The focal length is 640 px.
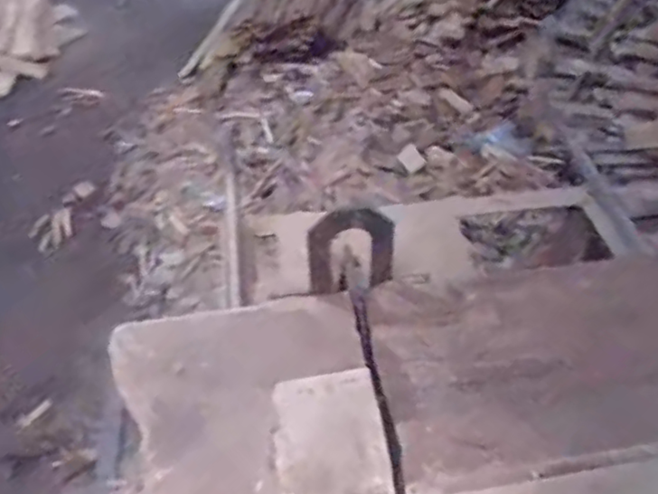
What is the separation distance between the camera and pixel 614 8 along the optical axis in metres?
1.589

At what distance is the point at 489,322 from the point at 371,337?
0.206m

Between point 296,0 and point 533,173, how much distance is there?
120.2cm

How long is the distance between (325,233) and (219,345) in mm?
251

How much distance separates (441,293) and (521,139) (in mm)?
1310

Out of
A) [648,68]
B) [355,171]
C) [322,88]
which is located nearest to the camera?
[648,68]

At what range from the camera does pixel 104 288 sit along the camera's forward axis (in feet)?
7.050

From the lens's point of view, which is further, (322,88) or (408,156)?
(322,88)

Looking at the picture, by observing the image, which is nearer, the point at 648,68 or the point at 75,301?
the point at 648,68

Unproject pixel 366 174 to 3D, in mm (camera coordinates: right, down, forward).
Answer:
(125, -241, 2122)

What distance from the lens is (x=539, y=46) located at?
217.7 centimetres

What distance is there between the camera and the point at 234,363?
3.431 feet

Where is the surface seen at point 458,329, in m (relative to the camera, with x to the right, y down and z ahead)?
(0.219, 0.140, 1.073)

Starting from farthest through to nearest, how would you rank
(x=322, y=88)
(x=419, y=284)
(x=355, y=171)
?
1. (x=322, y=88)
2. (x=355, y=171)
3. (x=419, y=284)

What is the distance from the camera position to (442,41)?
2492 mm

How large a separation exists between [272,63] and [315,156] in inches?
30.16

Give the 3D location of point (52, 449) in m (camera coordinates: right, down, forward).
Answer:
(-0.751, 0.550, 1.772)

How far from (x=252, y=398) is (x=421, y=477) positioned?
29.3 centimetres

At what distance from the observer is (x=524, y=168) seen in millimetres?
2166

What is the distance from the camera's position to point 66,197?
2.607 metres

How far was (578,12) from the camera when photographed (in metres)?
1.887

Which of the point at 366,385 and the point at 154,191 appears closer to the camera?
the point at 366,385

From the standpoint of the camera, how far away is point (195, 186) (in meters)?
2.511
